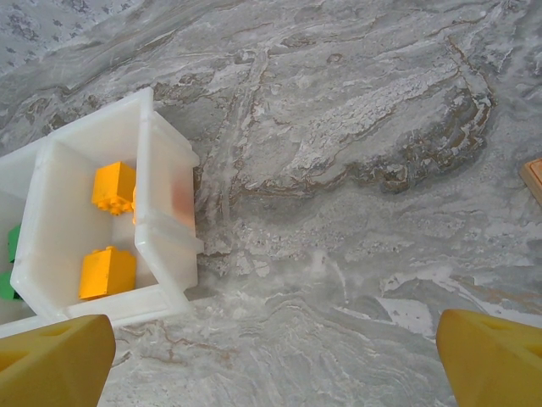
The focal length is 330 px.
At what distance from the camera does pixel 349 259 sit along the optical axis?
0.24 m

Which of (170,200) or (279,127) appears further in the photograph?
(279,127)

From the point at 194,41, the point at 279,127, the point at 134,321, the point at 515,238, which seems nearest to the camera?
the point at 515,238

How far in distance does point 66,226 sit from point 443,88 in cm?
33.8

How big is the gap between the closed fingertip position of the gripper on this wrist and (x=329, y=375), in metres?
0.15

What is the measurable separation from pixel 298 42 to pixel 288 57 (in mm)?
19

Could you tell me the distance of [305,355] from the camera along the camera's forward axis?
22.7 cm

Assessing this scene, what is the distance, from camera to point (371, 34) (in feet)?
1.01

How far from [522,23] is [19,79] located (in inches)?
27.91

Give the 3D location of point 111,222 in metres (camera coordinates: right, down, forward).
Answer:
(-0.166, 0.019, 0.340)

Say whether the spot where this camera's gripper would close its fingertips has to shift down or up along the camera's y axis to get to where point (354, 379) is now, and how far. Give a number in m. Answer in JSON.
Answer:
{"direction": "down", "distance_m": 0.077}

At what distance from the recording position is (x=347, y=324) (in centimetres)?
22.3

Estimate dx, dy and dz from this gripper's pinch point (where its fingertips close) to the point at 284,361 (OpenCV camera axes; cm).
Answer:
(0.8, 7.5, 13.7)

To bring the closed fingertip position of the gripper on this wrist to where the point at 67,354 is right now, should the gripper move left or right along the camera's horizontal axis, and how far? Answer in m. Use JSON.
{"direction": "left", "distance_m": 0.048}

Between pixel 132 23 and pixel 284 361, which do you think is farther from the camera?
pixel 132 23

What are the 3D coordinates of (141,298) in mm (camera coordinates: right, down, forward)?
(-99, 71, 247)

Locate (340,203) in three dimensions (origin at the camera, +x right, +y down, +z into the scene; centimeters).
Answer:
(5.3, 0.0, 25.7)

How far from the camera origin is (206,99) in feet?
1.19

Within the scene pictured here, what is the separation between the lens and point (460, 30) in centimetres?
27.3

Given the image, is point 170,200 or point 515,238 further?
point 170,200

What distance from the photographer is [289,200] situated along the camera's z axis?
276 millimetres

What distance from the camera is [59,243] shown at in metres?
0.28

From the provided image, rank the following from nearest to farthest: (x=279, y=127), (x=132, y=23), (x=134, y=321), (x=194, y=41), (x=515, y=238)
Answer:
(x=515, y=238) < (x=134, y=321) < (x=279, y=127) < (x=194, y=41) < (x=132, y=23)

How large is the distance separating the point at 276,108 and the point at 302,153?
60 mm

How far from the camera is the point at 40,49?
0.58 meters

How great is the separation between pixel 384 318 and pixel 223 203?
16.3 cm
